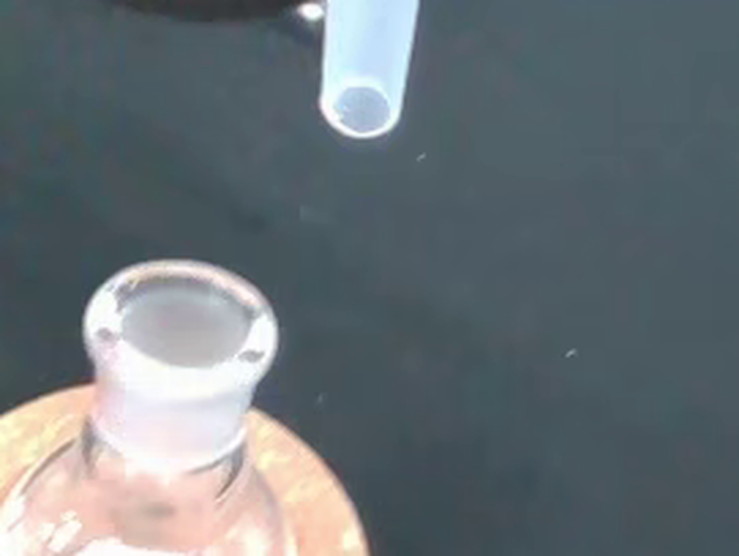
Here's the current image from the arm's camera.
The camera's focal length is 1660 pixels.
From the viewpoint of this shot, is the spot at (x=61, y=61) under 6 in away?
no
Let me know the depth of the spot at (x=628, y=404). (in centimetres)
36.5 cm
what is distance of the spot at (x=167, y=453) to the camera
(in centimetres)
25.7 cm
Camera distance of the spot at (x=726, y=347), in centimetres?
37.9 cm
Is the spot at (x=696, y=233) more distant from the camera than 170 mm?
yes
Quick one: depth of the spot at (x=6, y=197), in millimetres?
365 mm
